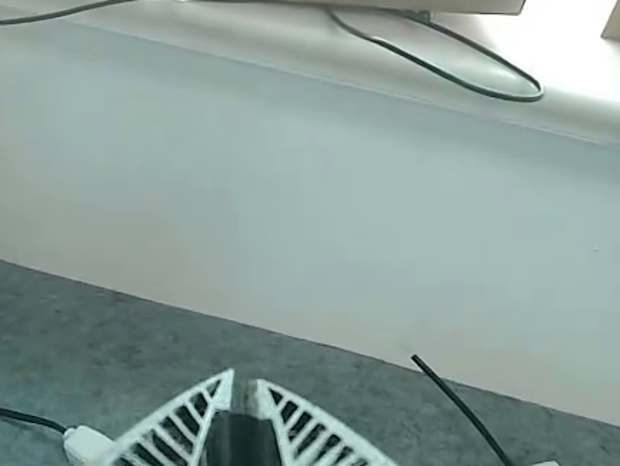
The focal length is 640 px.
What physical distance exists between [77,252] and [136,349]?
3.79 inches

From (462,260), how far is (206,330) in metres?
0.22

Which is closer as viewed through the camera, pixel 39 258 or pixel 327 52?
pixel 327 52

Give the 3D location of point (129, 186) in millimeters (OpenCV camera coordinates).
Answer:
(-132, -34, 470)

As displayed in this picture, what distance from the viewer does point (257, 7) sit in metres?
0.35

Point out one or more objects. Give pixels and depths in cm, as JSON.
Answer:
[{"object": "pale wall", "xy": [253, 192], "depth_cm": 44.7}]

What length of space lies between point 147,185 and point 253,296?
0.12 metres

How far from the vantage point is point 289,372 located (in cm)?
50.8

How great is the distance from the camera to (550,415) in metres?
0.51

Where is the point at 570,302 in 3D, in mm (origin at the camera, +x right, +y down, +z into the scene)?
(179, 48, 445)

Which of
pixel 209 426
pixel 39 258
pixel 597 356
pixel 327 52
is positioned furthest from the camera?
pixel 39 258

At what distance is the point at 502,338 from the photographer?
48.1 cm

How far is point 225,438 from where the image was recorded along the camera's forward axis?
118 mm

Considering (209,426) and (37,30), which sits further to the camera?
(37,30)

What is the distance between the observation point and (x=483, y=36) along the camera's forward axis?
1.180 feet

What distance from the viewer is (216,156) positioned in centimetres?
43.5

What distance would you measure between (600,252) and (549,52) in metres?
0.13

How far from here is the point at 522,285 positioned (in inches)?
17.55
